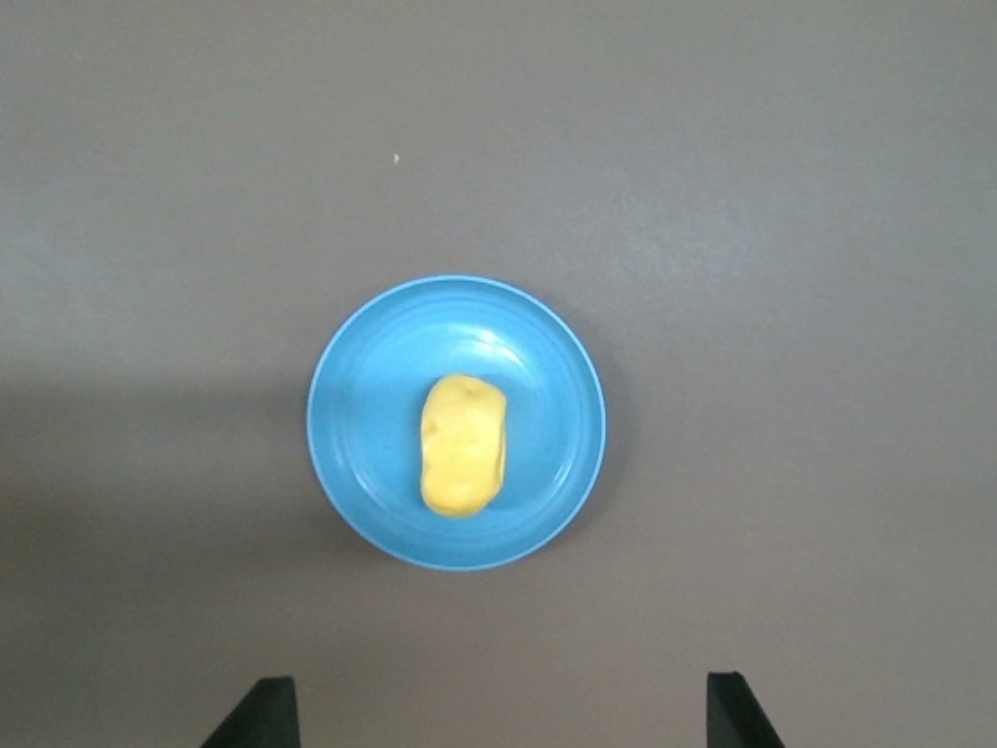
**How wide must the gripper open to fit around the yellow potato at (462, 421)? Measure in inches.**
2.0 in

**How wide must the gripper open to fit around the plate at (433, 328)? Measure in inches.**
7.7 in

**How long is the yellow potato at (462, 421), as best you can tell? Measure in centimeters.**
8.9 cm

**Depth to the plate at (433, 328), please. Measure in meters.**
0.461 m

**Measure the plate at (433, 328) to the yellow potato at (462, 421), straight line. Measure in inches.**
2.9 in

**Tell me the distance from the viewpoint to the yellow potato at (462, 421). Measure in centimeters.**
43.2 cm

